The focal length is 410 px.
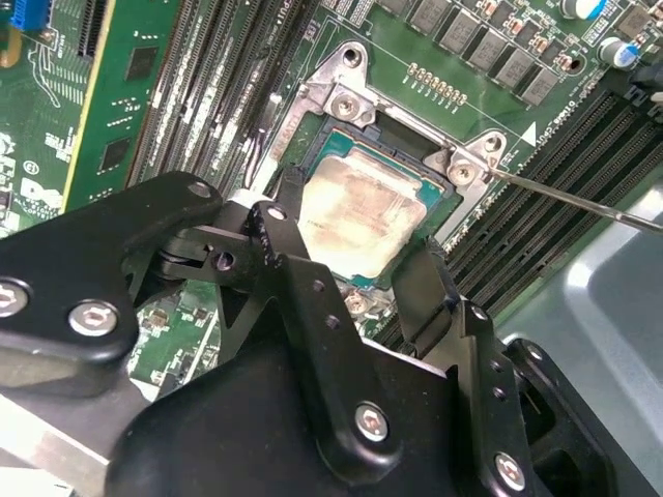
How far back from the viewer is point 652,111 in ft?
0.400

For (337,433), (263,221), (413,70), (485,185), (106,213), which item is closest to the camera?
(337,433)

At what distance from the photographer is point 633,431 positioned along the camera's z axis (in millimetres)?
125

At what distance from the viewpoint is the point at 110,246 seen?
7.3 cm

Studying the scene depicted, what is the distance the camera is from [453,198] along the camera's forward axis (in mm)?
151

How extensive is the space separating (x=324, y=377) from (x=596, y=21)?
0.421 ft

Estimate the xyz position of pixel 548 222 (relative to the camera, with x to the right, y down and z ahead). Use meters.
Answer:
(0.083, -0.009, 0.156)

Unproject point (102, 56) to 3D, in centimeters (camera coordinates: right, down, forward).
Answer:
(-5.2, -4.4, 9.4)

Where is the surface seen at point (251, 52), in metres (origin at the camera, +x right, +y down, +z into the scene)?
(-0.024, -0.059, 0.123)

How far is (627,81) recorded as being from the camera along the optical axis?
119 millimetres

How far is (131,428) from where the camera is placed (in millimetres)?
55

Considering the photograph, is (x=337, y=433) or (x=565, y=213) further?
(x=565, y=213)

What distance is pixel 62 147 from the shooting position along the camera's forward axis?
14.2cm

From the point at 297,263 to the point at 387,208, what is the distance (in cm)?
6.3

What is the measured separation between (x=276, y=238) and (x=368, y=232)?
57mm

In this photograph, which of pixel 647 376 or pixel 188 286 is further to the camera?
pixel 188 286

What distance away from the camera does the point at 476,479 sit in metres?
0.064

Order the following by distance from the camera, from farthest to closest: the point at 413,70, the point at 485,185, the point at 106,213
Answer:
the point at 485,185 > the point at 413,70 > the point at 106,213

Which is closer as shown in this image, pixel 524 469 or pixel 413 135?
pixel 524 469

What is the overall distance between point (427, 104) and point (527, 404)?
9.2cm

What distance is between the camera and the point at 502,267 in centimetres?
16.8

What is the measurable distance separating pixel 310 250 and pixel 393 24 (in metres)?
0.080

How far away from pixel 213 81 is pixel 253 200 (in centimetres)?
4.0
